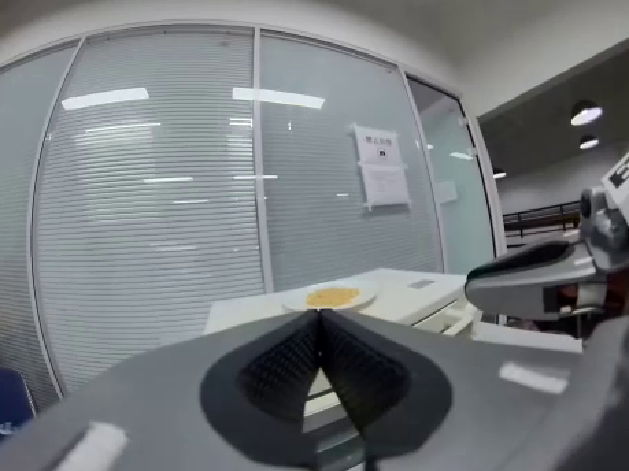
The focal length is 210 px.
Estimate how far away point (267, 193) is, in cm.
85.1
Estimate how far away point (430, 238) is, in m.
1.136
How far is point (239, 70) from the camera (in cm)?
89.3
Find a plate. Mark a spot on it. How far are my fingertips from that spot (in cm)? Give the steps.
Where the fingertips would meet: pixel (322, 306), depth: about 11.0 cm
Plate: pixel (295, 300), depth: about 31.2 cm
Ahead = object depth - fingertip depth = 31.2 - 11.0 = 20.2 cm
Right of the fingertips: about -2.9 cm
Down from the fingertips: about 8.8 cm
Distance = sqrt(ahead^2 + right^2 + down^2) = sqrt(20.2^2 + (-2.9)^2 + 8.8^2) = 22.2 cm
